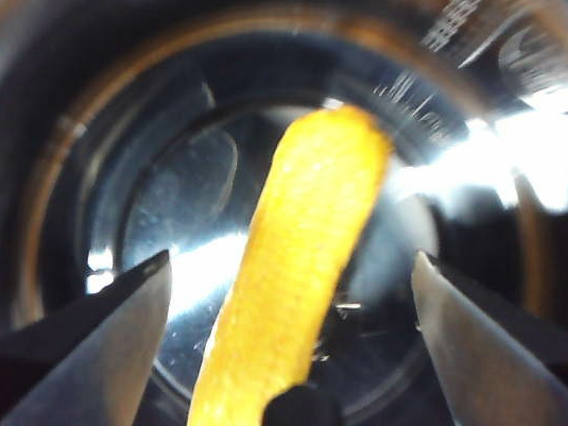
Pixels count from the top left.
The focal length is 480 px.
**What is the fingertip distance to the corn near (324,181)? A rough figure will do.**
1 in

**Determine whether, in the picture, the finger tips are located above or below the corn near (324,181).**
below

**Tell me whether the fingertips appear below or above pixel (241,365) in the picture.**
above

